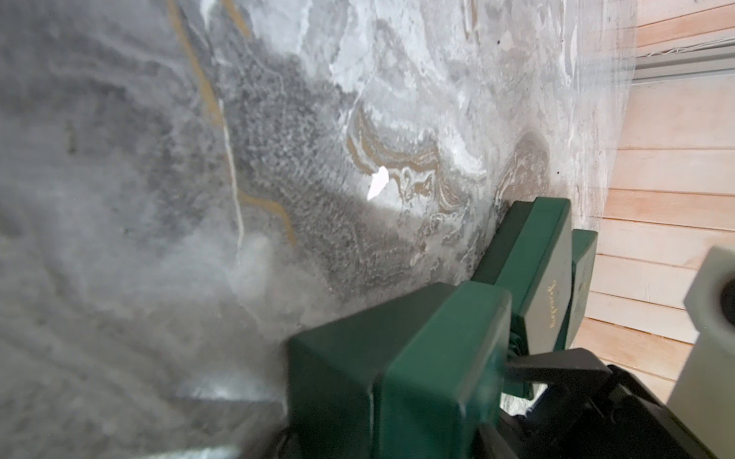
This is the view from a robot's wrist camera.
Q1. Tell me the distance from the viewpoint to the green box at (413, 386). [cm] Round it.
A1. I'd estimate 7 cm.

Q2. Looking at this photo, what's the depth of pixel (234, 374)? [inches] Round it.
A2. Somewhere near 3 in.

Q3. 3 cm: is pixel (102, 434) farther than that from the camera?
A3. Yes.

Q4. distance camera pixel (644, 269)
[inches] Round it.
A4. Around 22 in.

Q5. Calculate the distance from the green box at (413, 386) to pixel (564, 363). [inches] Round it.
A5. About 5 in apart.

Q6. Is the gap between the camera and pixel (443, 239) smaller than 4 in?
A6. No.

